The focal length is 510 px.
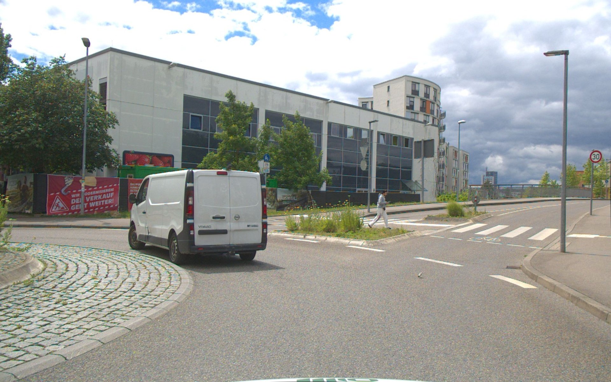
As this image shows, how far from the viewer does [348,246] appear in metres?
15.0

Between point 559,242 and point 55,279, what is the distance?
1458 cm

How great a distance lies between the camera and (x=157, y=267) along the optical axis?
33.4 ft

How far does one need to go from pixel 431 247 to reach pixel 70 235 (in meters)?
12.3

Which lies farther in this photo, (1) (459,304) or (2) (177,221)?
(2) (177,221)

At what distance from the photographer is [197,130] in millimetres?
38797

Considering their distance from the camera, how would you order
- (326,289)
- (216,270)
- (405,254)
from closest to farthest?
(326,289) < (216,270) < (405,254)

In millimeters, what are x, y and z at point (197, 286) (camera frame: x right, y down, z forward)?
(-1820, 1504, 8281)

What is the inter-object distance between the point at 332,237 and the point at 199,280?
792cm

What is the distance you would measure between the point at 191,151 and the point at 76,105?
13.2m

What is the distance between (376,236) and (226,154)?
18.2 metres

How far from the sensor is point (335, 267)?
35.4 ft

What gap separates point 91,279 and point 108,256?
4.01 m

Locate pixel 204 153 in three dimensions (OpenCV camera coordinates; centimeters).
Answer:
(-810, -251, 3927)

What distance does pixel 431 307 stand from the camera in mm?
7033

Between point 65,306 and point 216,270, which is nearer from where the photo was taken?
point 65,306

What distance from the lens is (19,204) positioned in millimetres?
26652

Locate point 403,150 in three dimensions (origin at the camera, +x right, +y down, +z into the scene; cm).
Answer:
(1065, -412, 5904)

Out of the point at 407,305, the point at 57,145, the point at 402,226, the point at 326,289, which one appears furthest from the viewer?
the point at 57,145

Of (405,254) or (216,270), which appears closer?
(216,270)

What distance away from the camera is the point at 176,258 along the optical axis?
11959 mm

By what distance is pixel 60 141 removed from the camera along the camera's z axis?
24661 millimetres

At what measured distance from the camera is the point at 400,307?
702 centimetres
